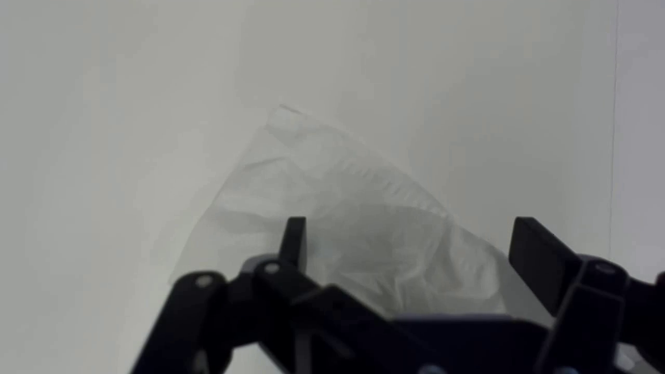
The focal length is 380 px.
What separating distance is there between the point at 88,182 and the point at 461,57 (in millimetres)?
231

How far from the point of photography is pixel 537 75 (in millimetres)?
246

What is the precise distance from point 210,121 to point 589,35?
0.25m

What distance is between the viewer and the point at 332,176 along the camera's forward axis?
21.9cm

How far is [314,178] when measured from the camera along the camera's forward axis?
8.54 inches

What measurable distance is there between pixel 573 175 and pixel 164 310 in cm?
23.8

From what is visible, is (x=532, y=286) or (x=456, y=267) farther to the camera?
(x=456, y=267)

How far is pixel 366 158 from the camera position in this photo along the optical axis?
22.3cm

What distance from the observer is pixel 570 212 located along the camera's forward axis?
23.0 centimetres

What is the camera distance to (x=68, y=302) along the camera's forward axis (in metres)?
0.19

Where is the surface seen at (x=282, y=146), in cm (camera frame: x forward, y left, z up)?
(21.9, 3.0, 2.5)

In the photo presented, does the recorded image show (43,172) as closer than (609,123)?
Yes

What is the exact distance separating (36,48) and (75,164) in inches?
2.95

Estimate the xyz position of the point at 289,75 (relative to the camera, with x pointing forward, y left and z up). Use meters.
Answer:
(0.230, 0.028, 0.068)

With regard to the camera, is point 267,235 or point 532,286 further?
point 267,235

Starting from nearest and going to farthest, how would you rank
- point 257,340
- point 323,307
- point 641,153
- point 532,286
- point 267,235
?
point 323,307
point 257,340
point 532,286
point 267,235
point 641,153

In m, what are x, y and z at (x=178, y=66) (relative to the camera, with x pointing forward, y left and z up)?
(0.224, 0.092, 0.072)

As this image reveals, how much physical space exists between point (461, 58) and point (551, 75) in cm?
6.0

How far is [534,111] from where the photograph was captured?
0.789 feet

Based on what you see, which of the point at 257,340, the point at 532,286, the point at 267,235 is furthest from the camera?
the point at 267,235

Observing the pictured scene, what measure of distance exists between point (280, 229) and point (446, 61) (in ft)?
0.49

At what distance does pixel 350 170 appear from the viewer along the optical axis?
0.22 meters

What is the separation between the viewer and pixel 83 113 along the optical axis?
0.21m
